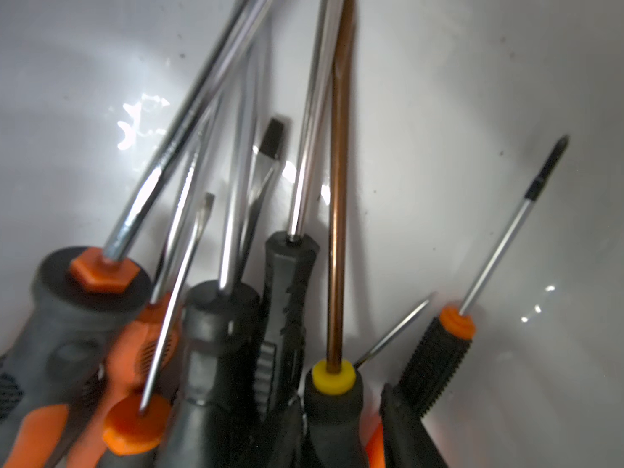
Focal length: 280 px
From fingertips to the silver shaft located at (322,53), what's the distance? approximately 10 cm
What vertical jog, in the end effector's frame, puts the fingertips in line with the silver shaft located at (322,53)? up by 10 cm
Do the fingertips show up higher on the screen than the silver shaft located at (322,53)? no
